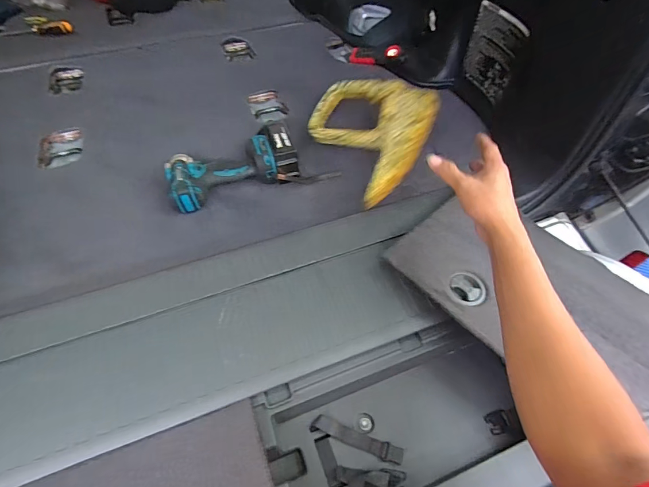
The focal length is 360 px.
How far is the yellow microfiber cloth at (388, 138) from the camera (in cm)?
72.6
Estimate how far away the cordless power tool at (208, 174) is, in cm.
69.3
